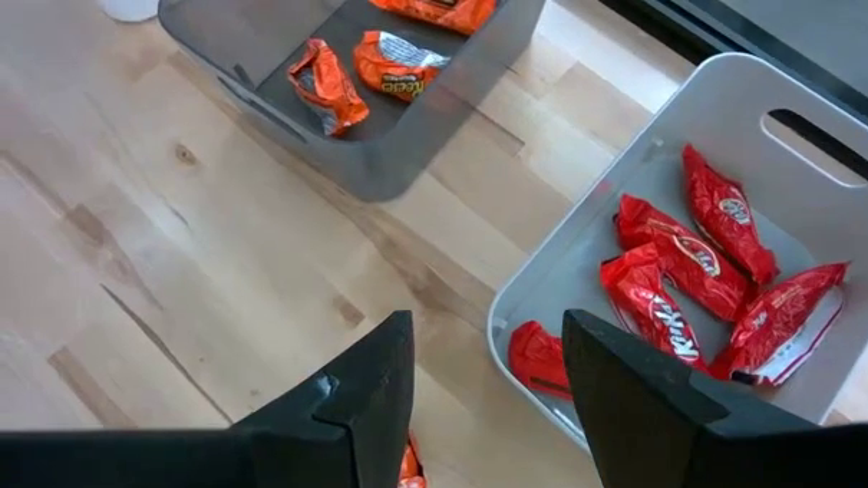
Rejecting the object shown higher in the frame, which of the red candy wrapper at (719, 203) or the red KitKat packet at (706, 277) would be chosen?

the red KitKat packet

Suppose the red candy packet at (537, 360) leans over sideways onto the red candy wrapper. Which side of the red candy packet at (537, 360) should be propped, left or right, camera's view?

right

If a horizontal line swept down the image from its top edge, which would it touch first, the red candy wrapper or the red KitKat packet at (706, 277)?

the red candy wrapper

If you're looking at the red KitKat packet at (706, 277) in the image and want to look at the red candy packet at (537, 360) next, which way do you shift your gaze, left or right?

left

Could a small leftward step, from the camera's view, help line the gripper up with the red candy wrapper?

no

